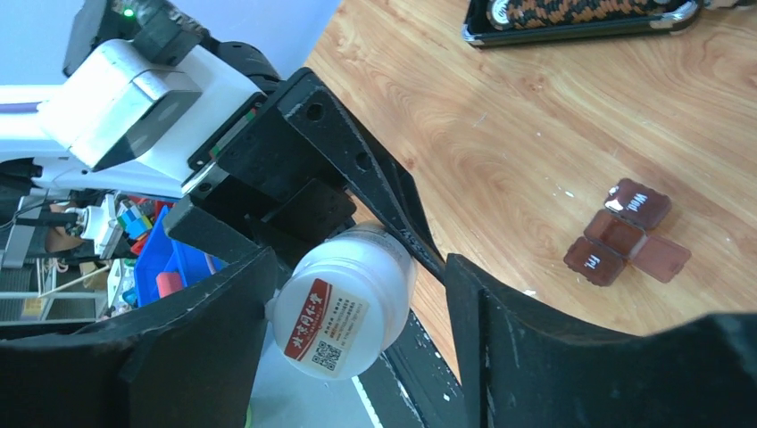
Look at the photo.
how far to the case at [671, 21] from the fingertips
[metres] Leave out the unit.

0.326

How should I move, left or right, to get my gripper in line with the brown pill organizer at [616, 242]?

right

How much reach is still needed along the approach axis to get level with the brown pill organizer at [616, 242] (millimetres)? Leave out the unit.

96

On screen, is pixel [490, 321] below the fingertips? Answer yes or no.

yes

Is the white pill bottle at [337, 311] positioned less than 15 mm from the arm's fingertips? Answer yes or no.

no

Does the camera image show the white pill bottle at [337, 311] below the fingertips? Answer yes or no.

yes

